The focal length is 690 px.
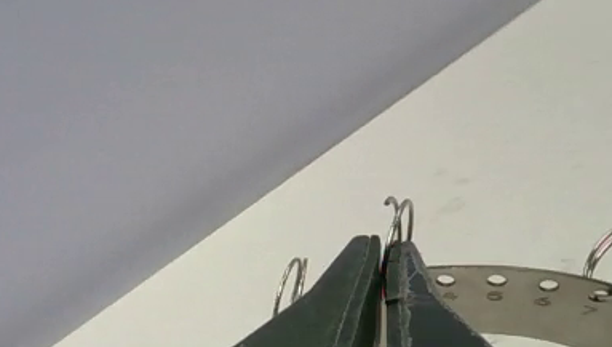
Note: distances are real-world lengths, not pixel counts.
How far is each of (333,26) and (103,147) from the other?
0.277 meters

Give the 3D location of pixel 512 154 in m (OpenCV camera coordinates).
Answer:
(0.194, -0.018, 0.631)

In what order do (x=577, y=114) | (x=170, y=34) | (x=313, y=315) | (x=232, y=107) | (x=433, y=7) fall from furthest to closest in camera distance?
1. (x=433, y=7)
2. (x=232, y=107)
3. (x=170, y=34)
4. (x=577, y=114)
5. (x=313, y=315)

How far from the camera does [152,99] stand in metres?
0.726

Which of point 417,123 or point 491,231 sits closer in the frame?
point 491,231

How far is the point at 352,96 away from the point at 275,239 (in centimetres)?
22.4

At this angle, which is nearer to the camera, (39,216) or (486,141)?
(486,141)

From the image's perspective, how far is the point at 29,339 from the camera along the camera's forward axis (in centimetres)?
75.3

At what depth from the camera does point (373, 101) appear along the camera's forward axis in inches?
33.34

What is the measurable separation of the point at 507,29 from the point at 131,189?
1.562 feet

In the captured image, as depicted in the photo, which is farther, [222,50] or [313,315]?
[222,50]

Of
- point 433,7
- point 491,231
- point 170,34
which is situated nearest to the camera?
point 491,231

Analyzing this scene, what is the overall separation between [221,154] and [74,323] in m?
0.232

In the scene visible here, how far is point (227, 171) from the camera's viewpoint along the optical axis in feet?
2.592

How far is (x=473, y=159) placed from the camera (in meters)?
0.652

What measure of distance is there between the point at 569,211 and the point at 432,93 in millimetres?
285

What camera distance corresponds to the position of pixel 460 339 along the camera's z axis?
0.288 ft

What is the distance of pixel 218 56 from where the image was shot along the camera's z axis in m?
0.739

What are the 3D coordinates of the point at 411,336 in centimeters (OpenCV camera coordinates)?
(1.4, 2.1, 8.9)

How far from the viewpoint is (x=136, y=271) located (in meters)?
0.781

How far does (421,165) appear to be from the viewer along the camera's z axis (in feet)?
2.243

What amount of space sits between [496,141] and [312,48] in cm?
24.3

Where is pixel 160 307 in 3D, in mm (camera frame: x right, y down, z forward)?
(-135, 128, 688)
